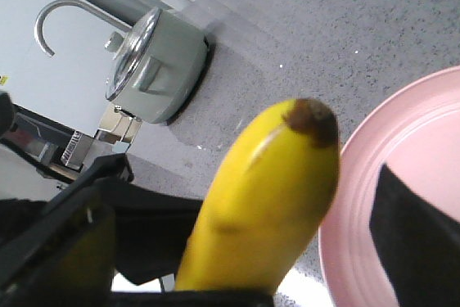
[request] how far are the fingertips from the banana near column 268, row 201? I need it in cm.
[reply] 0.9 cm.
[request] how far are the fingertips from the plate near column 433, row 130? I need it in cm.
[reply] 23.6 cm.
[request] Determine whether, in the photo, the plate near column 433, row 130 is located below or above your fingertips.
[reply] Above.
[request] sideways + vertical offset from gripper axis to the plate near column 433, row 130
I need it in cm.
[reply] Right 14.5 cm / down 5.4 cm.
